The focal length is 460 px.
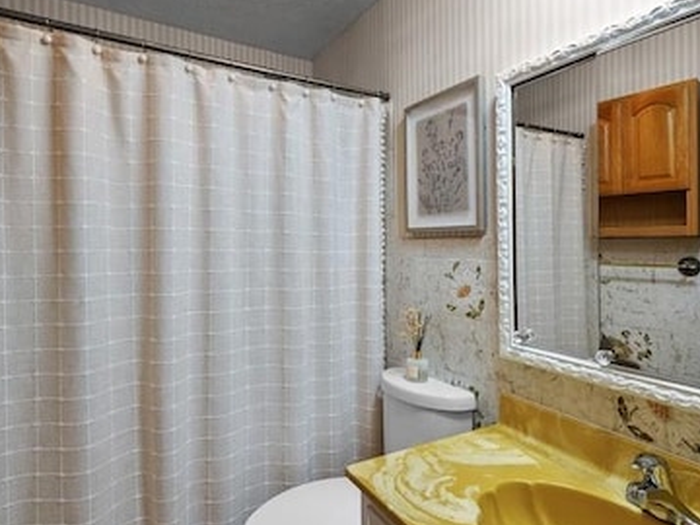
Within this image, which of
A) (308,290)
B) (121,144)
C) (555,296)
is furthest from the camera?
(308,290)

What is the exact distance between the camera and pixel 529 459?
1089 mm

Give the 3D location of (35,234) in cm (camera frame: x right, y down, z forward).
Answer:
(-86, -8, 127)

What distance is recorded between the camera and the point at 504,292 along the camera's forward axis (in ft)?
4.26

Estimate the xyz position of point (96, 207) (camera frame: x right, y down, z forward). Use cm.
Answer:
(-73, -16, 133)

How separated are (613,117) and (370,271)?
996 mm

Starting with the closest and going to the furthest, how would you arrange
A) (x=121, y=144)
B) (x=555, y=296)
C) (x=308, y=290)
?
(x=555, y=296) < (x=121, y=144) < (x=308, y=290)

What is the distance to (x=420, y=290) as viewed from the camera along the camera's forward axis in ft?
5.47

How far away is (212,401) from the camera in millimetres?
1506

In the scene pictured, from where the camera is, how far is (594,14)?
1077mm

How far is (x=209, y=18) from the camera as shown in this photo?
2061mm

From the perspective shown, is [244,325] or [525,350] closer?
[525,350]

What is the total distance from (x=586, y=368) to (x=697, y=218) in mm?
407

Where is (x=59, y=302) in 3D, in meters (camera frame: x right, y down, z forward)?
(-0.81, 0.11, 1.29)

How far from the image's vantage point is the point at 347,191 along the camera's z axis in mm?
1765

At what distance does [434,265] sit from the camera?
1.61 meters

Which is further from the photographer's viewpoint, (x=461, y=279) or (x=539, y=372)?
(x=461, y=279)

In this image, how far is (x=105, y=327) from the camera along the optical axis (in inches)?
53.2

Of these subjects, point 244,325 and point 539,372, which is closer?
point 539,372

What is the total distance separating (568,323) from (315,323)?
88 cm

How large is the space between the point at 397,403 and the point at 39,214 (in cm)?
123

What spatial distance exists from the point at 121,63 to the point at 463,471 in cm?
146

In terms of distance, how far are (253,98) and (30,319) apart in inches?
37.7
